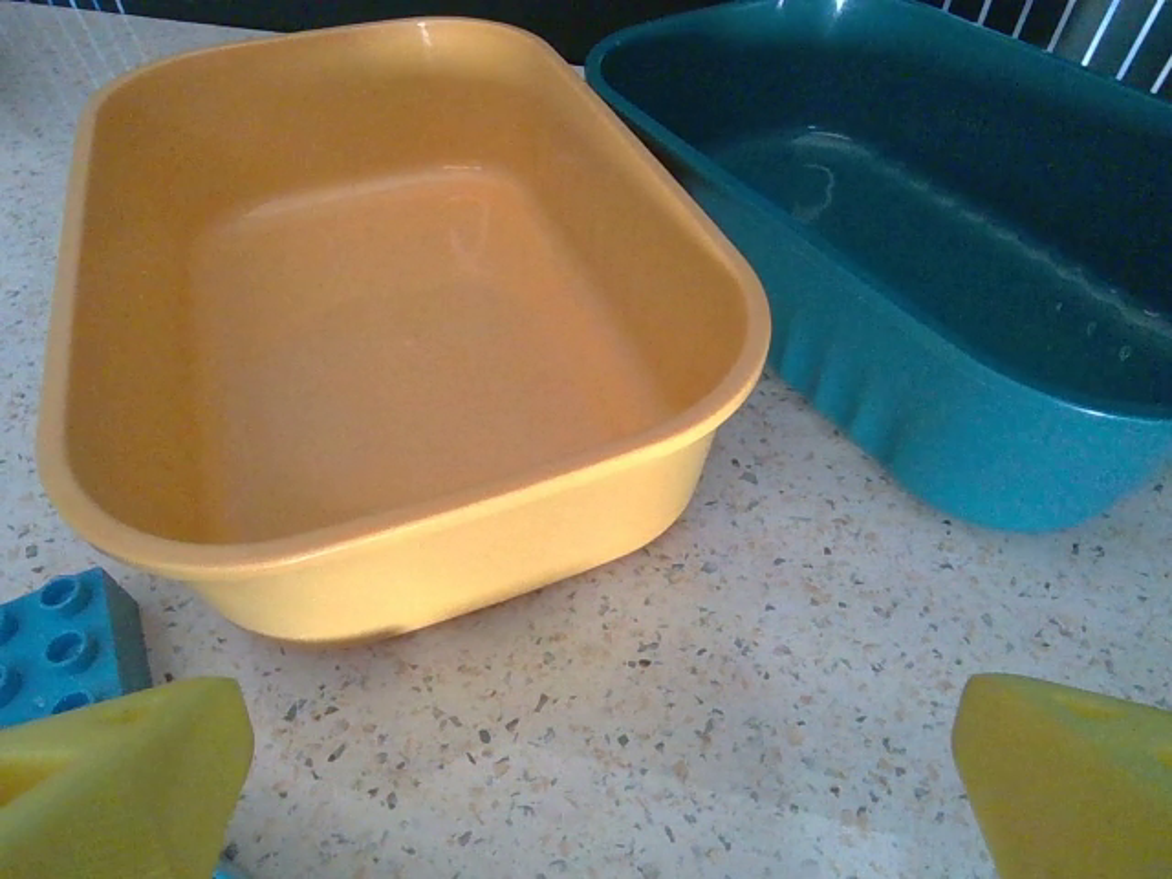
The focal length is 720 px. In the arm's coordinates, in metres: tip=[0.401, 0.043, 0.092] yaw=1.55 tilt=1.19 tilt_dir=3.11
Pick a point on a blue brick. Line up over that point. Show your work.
Blue brick: at (65, 641)
Where the gripper would land: (589, 859)
Offset right in the picture ≈ -0.122 m
Offset up in the picture ≈ 0.039 m
Picture right, in the arm's axes = (cos(yaw), sin(yaw)) = (cos(1.55), sin(1.55)) = (0.021, 1.000)
Picture up, in the arm's axes = (-sin(yaw), cos(yaw)) = (-1.000, 0.021)
Move = offset right · picture right + offset up · picture up = -0.122 · (0.021, 1.000) + 0.039 · (-1.000, 0.021) = (-0.042, -0.121) m
Goal = tip + move = (0.401, 0.043) + (-0.042, -0.121) = (0.359, -0.078) m
Distance to move = √((-0.042)² + (-0.121)²) = 0.128 m
Lined up to begin with (within 0.02 m)? 0.128 ≥ 0.02, so no
